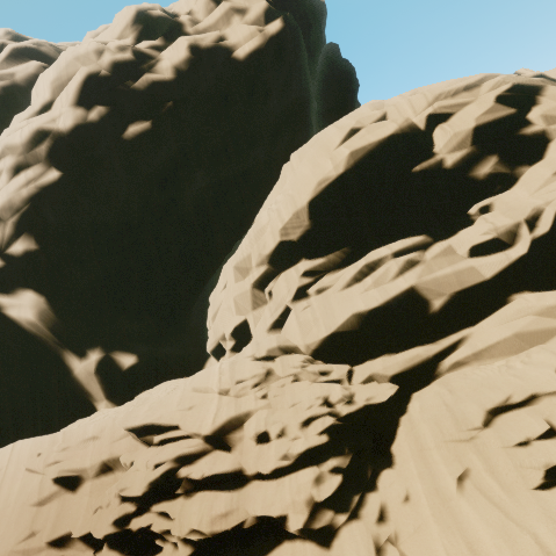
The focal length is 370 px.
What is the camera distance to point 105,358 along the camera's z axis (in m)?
21.9

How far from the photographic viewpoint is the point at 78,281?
2646cm

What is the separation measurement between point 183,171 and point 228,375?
19783mm

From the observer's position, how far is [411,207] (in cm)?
1506

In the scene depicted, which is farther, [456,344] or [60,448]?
[60,448]

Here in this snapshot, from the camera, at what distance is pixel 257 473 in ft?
31.2

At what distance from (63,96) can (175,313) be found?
59.1 ft

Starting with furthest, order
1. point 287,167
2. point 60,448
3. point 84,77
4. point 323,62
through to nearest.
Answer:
1. point 323,62
2. point 84,77
3. point 287,167
4. point 60,448

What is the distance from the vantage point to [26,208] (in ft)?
84.2

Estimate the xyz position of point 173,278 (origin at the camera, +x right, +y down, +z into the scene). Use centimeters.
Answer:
(-779, 11, 2800)

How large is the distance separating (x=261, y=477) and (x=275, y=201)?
41.1ft

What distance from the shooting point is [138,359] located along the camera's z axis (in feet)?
73.2

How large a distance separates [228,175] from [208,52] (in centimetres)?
924

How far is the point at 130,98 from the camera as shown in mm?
28689

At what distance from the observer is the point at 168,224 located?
28.8 metres

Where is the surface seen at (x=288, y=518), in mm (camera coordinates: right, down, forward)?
(239, 5506, 8023)

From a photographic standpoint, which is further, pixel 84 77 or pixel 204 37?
pixel 204 37

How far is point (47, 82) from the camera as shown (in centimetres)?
3028

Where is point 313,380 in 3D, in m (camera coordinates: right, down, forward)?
(1.23, 3.50, 12.33)

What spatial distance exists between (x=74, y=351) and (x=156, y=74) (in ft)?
67.8

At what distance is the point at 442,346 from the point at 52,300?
23.4 meters

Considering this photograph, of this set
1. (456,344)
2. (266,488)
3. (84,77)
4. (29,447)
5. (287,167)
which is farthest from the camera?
(84,77)
